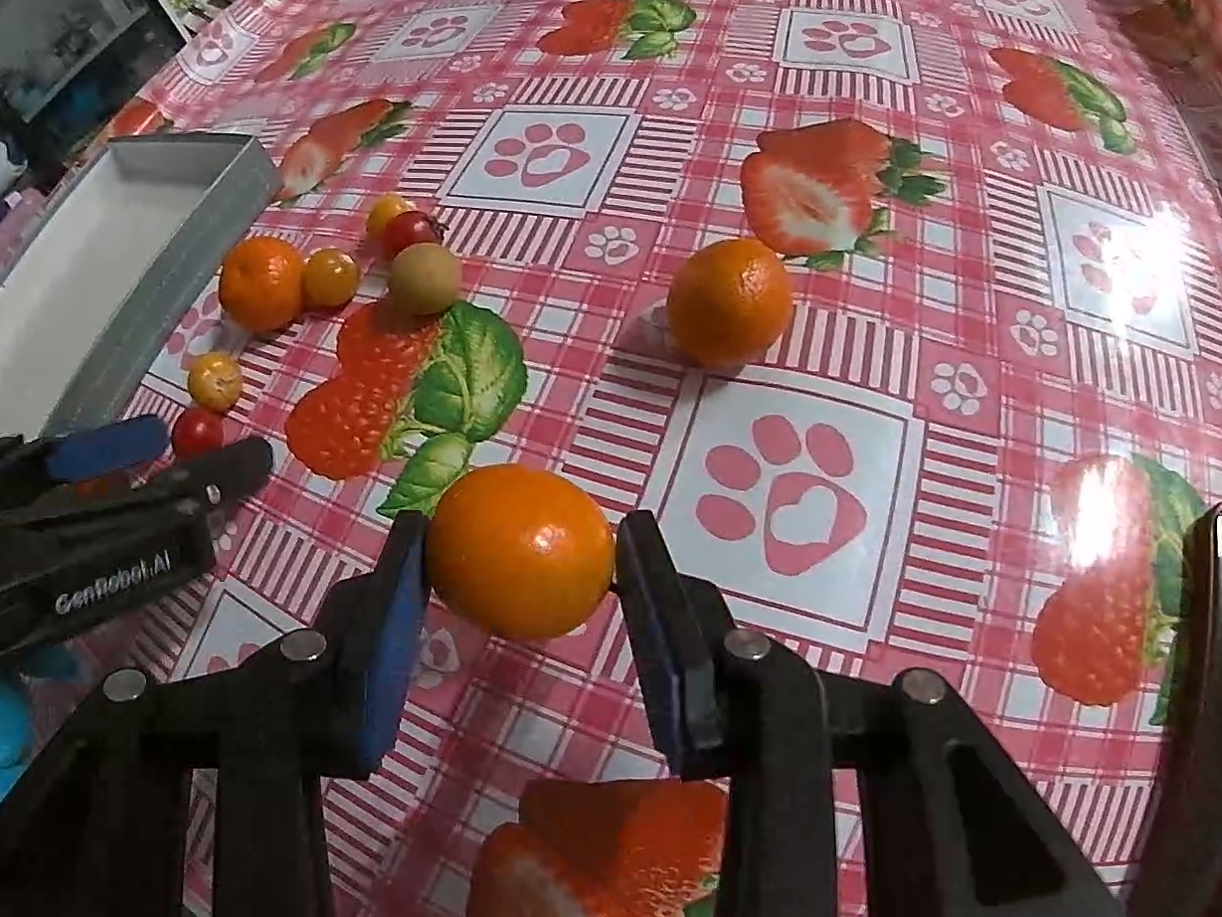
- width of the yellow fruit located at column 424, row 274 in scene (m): 0.026
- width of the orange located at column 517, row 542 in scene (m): 0.034
